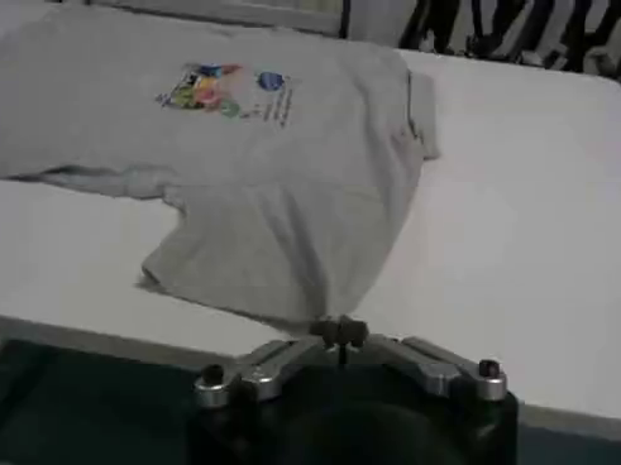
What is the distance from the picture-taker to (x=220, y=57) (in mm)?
593

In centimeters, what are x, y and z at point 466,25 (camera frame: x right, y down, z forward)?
(43.1, -57.1, 114.4)

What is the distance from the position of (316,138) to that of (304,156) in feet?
0.126

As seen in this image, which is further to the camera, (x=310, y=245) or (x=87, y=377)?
(x=87, y=377)

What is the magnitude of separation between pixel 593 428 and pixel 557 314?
3.00 inches

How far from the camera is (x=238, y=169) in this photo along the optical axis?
38.6 centimetres

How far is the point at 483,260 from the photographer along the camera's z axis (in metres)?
0.318

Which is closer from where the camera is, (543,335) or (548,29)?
(543,335)

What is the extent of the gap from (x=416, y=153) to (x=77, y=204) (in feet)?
1.024

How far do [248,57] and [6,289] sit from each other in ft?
1.470

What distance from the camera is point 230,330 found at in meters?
0.260

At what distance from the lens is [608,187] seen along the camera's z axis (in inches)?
16.15

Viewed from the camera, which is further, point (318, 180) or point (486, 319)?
point (318, 180)

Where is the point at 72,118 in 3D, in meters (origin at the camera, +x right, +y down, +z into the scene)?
(-0.243, -0.117, 0.438)

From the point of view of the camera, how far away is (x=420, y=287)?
294 mm

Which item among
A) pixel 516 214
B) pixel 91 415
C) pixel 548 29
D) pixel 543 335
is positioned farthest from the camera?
pixel 548 29

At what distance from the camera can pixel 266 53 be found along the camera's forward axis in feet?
2.028

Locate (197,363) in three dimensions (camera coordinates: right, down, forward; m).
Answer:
(-0.067, 0.079, 0.253)

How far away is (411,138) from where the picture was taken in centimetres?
45.0

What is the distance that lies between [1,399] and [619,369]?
1095mm

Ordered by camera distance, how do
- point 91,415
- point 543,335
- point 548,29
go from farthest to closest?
point 548,29, point 91,415, point 543,335

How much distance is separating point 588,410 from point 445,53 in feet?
3.399

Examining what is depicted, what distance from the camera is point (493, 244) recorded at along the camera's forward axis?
0.334m
